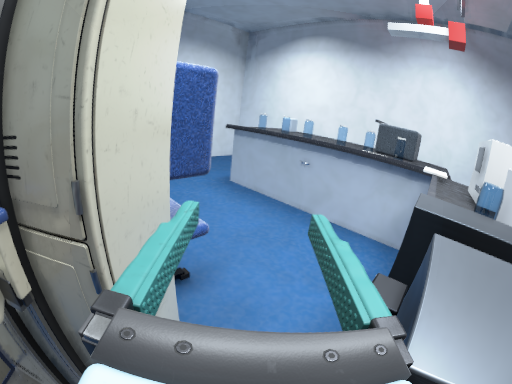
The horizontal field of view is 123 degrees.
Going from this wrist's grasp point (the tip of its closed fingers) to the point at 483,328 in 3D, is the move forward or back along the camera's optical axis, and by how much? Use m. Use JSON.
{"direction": "back", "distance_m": 0.102}

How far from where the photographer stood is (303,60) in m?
4.185

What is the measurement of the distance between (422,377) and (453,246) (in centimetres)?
14.3

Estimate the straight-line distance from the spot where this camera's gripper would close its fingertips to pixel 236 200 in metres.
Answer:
2.808

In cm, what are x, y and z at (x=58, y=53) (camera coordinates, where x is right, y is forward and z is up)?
(-17.4, 13.3, 12.2)

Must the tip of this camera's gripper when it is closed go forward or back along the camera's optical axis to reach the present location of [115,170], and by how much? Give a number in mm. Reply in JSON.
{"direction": "forward", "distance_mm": 57}

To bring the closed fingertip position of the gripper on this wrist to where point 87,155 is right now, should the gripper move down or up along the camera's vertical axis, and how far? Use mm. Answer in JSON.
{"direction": "up", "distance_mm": 51}

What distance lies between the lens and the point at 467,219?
0.706ft

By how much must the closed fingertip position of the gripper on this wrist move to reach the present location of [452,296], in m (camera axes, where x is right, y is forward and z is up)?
(0.110, -0.075, -0.039)

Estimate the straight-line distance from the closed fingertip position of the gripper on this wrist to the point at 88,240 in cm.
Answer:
17.3

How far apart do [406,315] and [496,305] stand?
6.2 cm

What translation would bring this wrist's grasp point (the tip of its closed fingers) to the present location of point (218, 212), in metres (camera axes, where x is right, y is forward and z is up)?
(-0.406, 2.396, -0.204)

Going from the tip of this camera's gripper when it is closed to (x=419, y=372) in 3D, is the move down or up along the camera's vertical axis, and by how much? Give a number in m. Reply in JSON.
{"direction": "down", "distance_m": 0.047}

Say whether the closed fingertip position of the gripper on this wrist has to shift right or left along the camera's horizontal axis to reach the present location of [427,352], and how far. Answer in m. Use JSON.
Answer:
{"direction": "right", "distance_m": 0.069}

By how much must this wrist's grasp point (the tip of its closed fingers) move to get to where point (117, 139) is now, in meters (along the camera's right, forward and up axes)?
(-0.146, 0.052, 0.075)

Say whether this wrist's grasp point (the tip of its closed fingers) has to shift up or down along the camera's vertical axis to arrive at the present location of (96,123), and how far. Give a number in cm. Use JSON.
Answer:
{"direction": "up", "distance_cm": 8.1}

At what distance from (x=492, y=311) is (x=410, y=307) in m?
0.056

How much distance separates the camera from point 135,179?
0.278m

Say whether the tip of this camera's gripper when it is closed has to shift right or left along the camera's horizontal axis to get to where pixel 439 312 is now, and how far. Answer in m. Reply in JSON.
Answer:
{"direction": "right", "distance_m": 0.091}

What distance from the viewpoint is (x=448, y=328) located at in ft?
0.234
